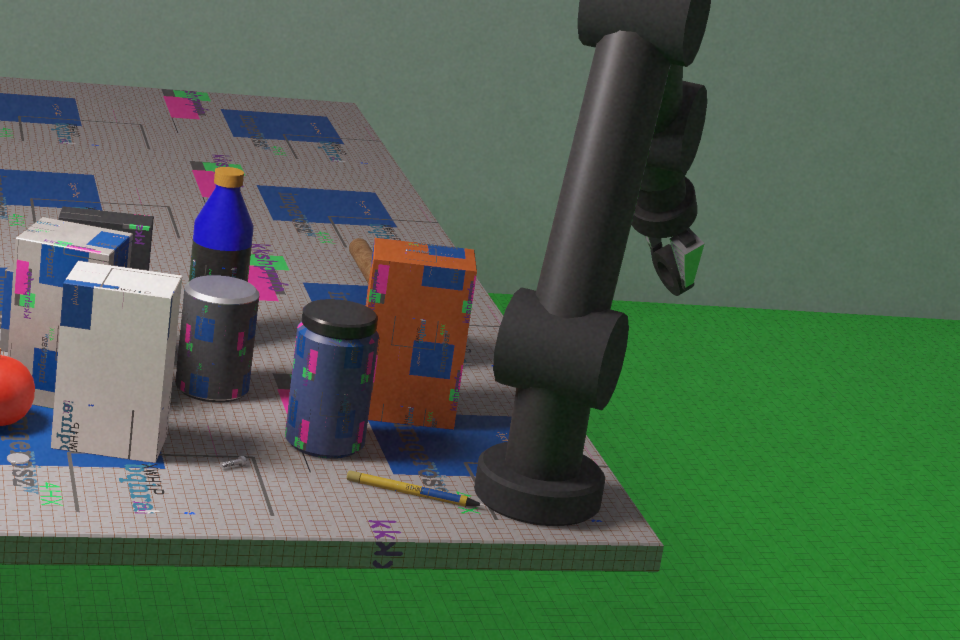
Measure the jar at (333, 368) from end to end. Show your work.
Physical size ≈ 14.9 cm
Opposite edges: (322, 457), (342, 300)
Size in pixels = √((342 - 322)² + (457 - 300)²) = 158 px
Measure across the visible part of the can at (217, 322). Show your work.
Physical size ≈ 12.5 cm
Opposite edges: (209, 401), (223, 276)
Size in pixels = √((223 - 209)² + (401 - 276)²) = 126 px
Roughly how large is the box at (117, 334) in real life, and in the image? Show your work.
Physical size ≈ 17.2 cm
Opposite edges: (106, 455), (124, 268)
Size in pixels = √((124 - 106)² + (455 - 268)²) = 188 px
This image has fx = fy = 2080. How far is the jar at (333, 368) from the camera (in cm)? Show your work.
Depth = focal length · physical size / size in pixels = 2080 · 14.9 / 158 = 196.2 cm
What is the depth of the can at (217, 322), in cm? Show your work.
Depth = focal length · physical size / size in pixels = 2080 · 12.5 / 126 = 206.3 cm
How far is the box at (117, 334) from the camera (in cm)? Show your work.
Depth = focal length · physical size / size in pixels = 2080 · 17.2 / 188 = 190.3 cm
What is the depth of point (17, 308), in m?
1.959
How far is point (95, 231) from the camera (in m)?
1.985
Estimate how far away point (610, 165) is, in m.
1.855
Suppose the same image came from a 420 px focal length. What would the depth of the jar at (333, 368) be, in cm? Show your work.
Depth = focal length · physical size / size in pixels = 420 · 14.9 / 158 = 39.6 cm
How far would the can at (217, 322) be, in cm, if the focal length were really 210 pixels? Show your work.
Depth = focal length · physical size / size in pixels = 210 · 12.5 / 126 = 20.8 cm
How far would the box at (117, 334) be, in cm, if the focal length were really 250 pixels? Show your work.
Depth = focal length · physical size / size in pixels = 250 · 17.2 / 188 = 22.9 cm
